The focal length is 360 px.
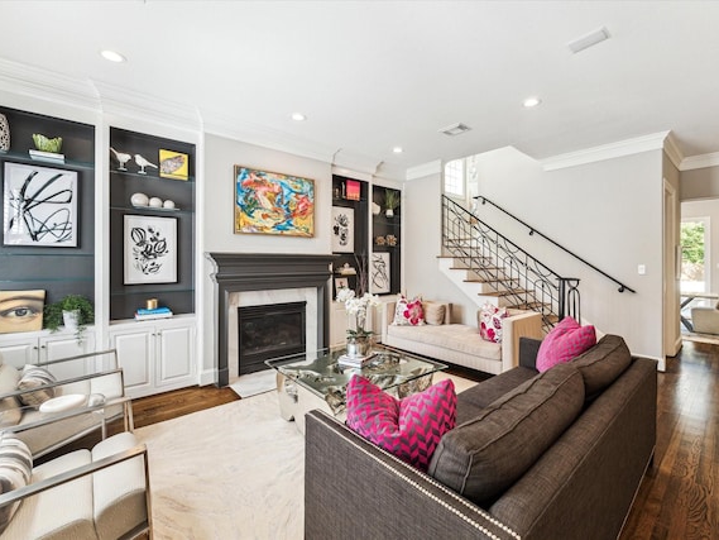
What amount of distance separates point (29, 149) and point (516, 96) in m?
4.15

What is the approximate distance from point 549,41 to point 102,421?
3.65 m

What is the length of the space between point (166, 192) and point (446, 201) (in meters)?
4.25

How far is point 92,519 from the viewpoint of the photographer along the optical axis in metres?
1.46

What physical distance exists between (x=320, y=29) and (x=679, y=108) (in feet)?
11.2

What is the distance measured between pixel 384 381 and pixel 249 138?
3.00 meters

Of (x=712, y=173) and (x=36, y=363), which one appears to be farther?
(x=712, y=173)

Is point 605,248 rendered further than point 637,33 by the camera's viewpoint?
Yes

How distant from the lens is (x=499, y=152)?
6024mm

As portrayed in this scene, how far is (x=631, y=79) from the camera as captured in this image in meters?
2.82

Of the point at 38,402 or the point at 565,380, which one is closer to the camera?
the point at 565,380

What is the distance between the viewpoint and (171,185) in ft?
12.7

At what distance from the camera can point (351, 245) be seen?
5.35 metres

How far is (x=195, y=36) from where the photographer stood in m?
2.49

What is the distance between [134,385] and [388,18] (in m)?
3.69

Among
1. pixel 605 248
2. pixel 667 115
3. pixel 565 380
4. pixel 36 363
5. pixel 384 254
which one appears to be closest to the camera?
pixel 565 380

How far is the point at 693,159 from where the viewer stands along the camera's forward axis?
482cm

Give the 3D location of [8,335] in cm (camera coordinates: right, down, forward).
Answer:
(-274, 51, 299)

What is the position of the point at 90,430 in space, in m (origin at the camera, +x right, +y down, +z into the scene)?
(-1.60, 0.96, 2.25)

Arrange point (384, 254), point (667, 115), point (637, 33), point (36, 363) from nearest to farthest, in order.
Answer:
point (637, 33), point (36, 363), point (667, 115), point (384, 254)

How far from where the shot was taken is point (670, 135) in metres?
4.01

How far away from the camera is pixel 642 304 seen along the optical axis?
4.26 metres

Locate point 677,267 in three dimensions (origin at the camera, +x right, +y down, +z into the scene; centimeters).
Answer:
(444, -4, 487)
